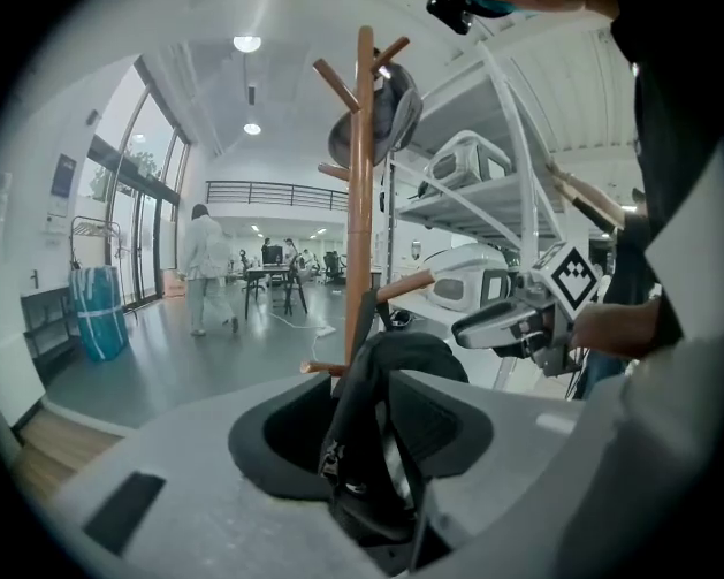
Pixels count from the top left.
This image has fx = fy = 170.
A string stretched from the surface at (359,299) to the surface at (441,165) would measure 59.6 centimetres.
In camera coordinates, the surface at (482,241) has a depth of 120.2 centimetres.
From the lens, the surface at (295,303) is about 324.2 centimetres away.
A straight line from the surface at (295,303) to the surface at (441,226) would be 296.8 centimetres long.
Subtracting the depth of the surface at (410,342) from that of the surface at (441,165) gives 26.4 centimetres.
